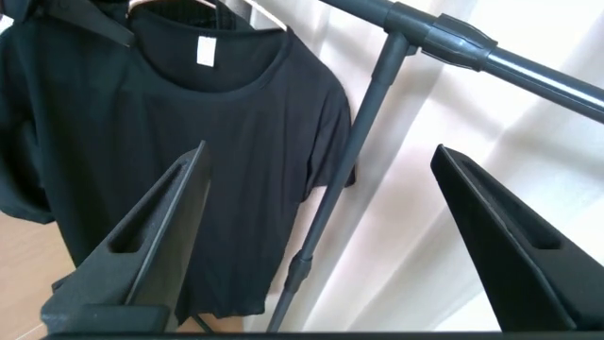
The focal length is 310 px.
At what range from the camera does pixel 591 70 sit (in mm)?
330

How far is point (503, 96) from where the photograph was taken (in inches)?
15.81

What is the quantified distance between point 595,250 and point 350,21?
1.567ft

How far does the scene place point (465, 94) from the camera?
0.43m

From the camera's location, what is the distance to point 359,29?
47.1cm

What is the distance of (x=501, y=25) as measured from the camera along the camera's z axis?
1.201ft

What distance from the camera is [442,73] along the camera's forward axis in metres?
0.42

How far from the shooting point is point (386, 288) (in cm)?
71.9

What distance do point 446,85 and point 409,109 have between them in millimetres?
65

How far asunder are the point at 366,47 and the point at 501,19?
0.18 metres

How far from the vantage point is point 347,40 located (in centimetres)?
48.9

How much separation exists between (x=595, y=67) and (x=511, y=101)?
0.08 meters

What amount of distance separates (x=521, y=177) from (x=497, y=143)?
59 mm

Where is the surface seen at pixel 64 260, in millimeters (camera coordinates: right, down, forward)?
(-838, 338, 1077)

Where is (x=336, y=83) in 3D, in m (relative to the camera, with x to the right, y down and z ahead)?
(0.063, -0.138, 0.509)

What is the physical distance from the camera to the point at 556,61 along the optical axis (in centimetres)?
34.6

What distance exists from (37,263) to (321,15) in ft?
4.02

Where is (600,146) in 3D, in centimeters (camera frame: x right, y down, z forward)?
(36.5, -2.3, 36.3)
